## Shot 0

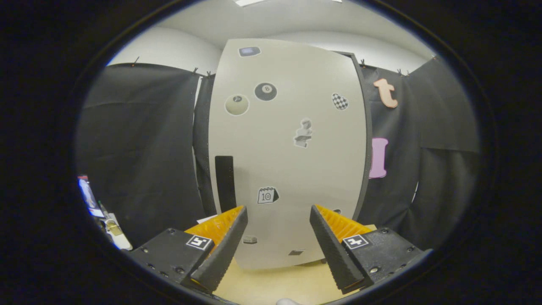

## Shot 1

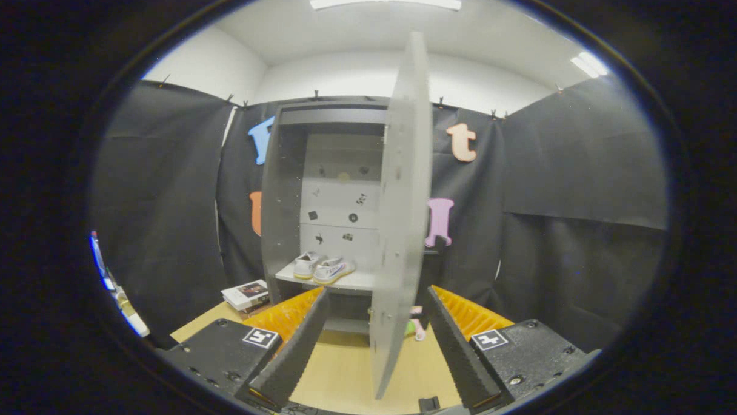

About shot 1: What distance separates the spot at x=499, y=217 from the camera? The spot at x=499, y=217 sits about 0.964m away.
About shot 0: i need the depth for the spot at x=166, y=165 Roughly 0.778m from the viewpoint.
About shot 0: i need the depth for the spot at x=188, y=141 I'd say 0.917m.
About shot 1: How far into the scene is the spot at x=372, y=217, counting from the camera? Roughly 0.832m.
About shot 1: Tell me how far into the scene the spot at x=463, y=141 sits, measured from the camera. 1.012m from the camera.
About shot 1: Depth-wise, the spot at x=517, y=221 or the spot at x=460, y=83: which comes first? The spot at x=517, y=221 is nearer.
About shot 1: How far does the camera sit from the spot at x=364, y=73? The spot at x=364, y=73 sits about 1.078m away.
